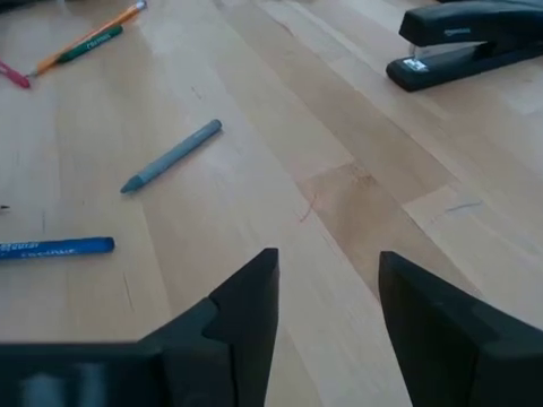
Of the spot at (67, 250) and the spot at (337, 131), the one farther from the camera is the spot at (337, 131).
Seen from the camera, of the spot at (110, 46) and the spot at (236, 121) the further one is the spot at (110, 46).
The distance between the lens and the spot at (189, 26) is 0.421 meters.
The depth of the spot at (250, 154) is 0.259 meters.
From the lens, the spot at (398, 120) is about 0.272 meters away.
